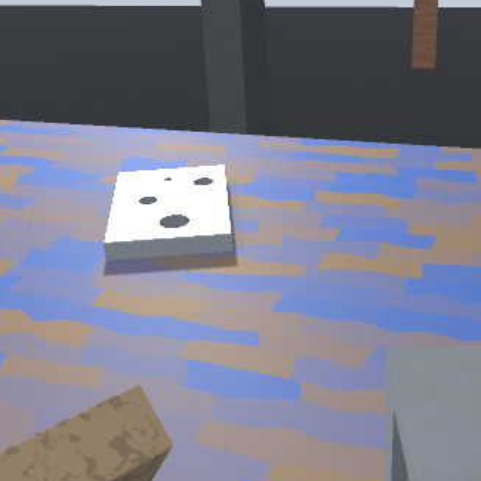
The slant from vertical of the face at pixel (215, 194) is 90 deg.
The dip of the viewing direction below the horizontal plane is 29 deg.
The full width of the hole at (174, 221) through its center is 1.6 cm.
